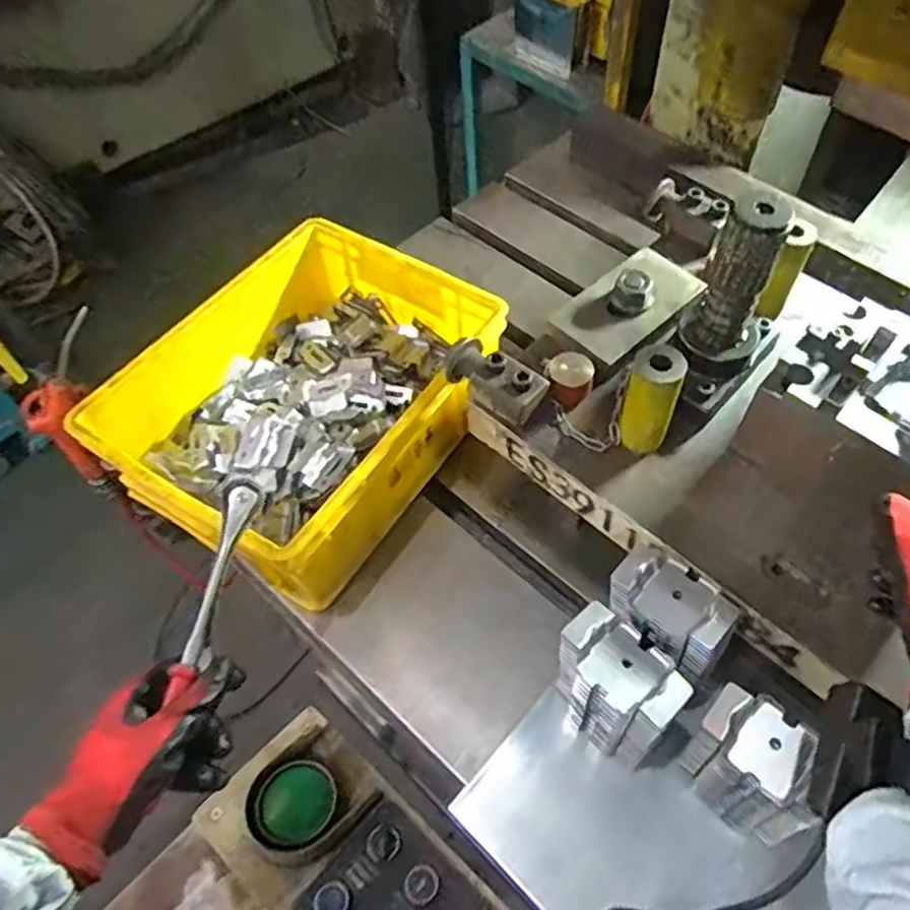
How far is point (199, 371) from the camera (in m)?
0.628
